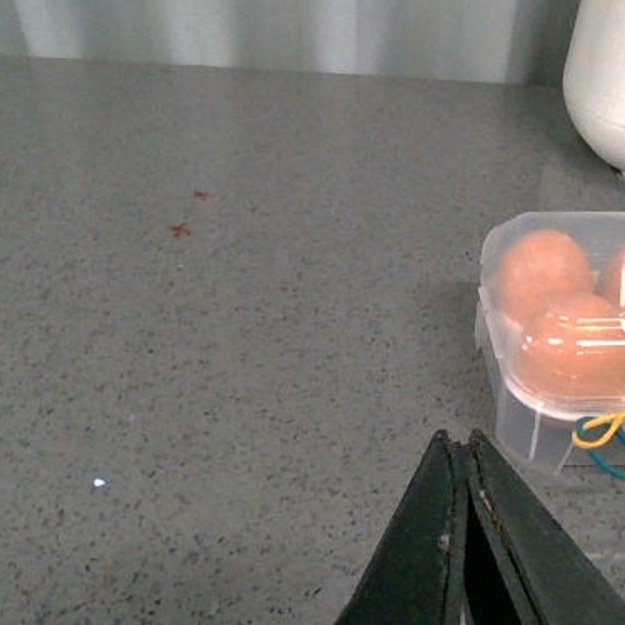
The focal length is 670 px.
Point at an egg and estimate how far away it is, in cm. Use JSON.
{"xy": [544, 264], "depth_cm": 26.3}
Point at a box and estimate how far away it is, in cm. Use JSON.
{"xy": [610, 312], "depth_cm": 23.3}
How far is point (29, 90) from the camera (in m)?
0.601
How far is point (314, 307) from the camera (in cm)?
33.1
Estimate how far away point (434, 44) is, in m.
0.661
